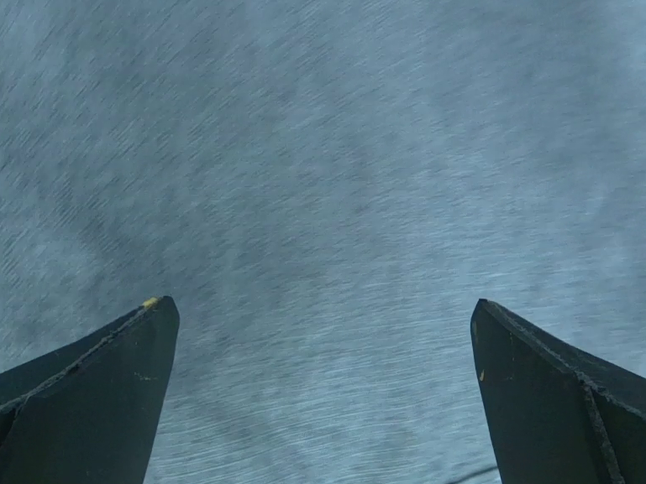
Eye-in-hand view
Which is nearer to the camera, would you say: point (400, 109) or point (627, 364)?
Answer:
point (400, 109)
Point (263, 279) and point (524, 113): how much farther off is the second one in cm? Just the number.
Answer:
4.8
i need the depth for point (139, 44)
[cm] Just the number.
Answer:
17.4
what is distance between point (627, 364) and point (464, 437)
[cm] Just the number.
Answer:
11.4
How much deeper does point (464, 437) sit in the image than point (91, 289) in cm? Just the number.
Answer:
7.2
